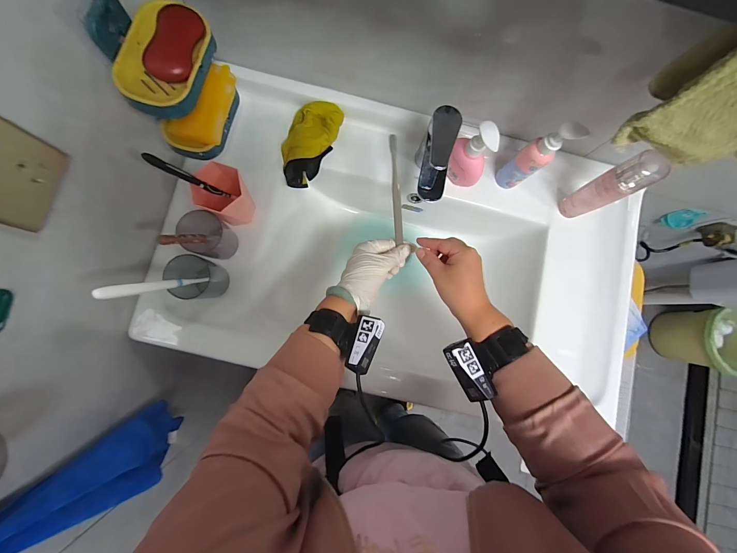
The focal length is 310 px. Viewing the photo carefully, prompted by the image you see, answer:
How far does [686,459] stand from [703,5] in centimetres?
192.8

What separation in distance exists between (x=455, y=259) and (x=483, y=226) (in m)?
0.237

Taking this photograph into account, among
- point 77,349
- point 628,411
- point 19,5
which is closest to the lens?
point 19,5

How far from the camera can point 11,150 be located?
277 mm

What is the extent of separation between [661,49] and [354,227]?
526mm

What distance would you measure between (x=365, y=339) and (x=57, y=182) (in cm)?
36.9

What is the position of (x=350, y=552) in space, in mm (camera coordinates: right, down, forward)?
(-12, 189, 217)

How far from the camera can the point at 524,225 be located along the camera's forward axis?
0.562 m

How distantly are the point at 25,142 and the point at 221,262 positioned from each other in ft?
0.841

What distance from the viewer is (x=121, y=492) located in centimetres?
47.3

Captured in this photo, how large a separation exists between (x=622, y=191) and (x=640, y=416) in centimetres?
142.8

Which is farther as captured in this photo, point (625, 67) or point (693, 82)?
point (625, 67)

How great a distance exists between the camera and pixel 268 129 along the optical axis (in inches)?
21.91

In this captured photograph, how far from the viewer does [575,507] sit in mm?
290

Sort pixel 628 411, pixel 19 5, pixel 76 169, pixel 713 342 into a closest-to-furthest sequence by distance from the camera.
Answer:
1. pixel 19 5
2. pixel 76 169
3. pixel 713 342
4. pixel 628 411

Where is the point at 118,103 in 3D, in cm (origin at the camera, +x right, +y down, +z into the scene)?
(-30.0, -20.8, 37.6)

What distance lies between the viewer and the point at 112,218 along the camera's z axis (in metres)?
0.406

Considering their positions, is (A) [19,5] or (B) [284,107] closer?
(A) [19,5]

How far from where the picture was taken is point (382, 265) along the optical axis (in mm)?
438

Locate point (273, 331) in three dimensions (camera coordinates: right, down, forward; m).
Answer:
(-0.167, 0.095, 0.549)

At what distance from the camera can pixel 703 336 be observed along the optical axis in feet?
4.066

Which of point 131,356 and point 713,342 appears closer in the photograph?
point 131,356

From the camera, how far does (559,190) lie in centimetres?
59.0
